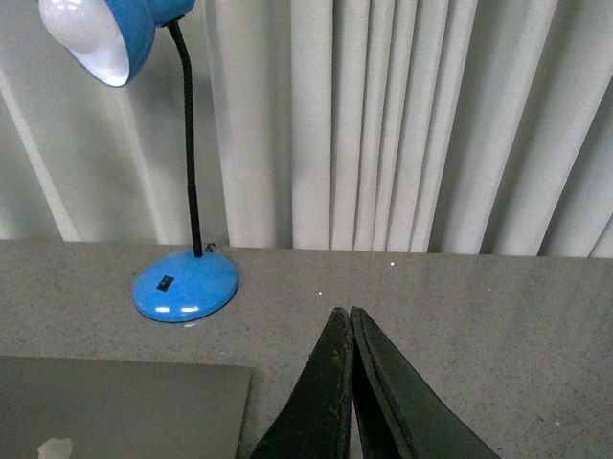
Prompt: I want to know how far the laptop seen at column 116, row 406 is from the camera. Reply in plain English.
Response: Looks like 359 mm.

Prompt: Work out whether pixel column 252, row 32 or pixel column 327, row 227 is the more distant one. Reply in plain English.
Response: Looks like pixel column 327, row 227.

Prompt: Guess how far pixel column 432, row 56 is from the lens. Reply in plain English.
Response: About 423 mm.

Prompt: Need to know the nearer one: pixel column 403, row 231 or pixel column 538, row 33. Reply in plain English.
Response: Pixel column 538, row 33.

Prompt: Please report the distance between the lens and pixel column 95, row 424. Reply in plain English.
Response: 344 mm from the camera.

